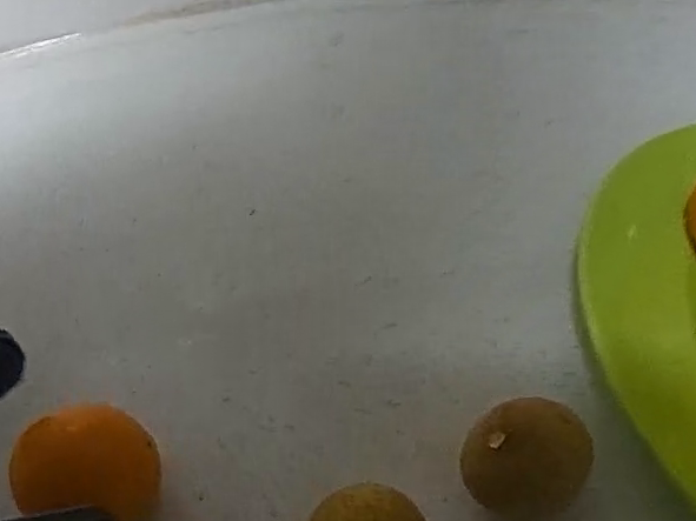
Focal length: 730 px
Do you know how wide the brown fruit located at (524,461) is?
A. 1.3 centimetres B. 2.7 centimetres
B
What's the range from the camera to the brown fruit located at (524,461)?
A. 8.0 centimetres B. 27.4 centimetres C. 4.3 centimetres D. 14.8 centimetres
D
